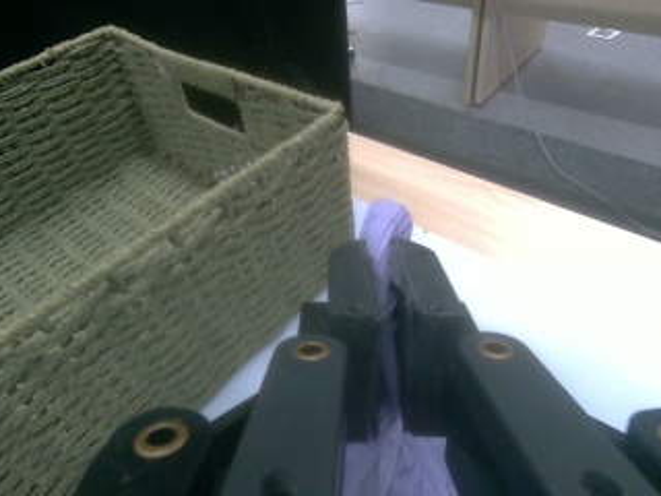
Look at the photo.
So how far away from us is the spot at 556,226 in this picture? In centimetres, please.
34.6 cm
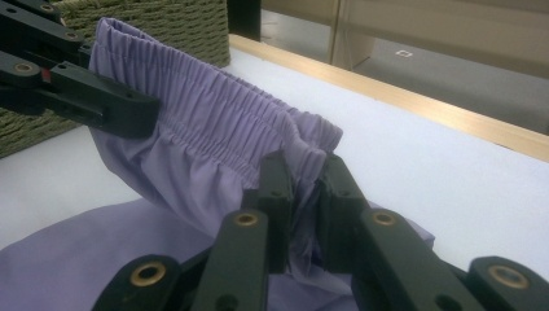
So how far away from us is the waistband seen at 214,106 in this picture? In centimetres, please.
12.2 cm
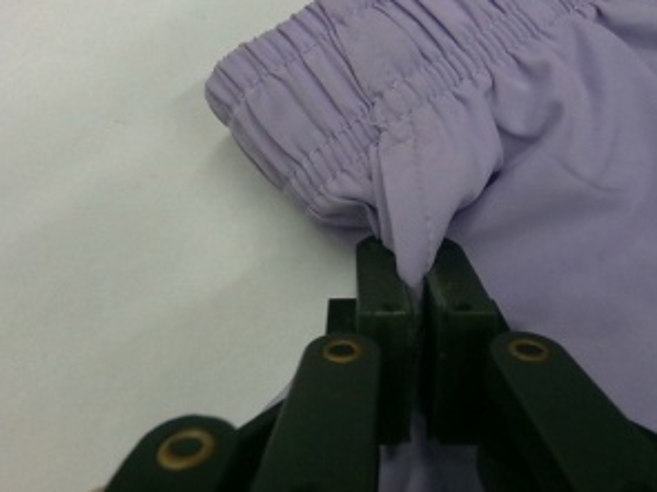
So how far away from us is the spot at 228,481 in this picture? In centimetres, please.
5.3 cm
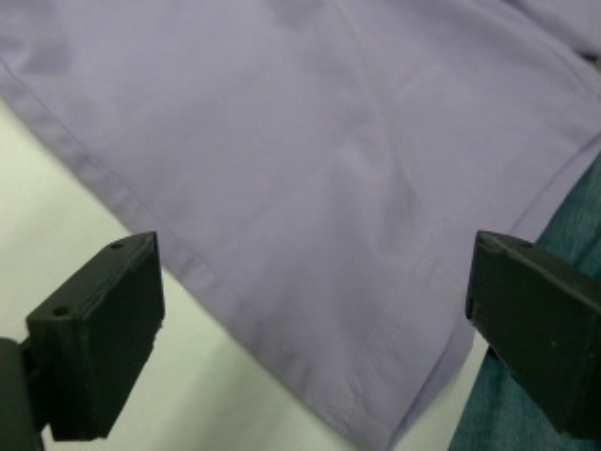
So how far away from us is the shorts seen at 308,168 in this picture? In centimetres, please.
18.4 cm
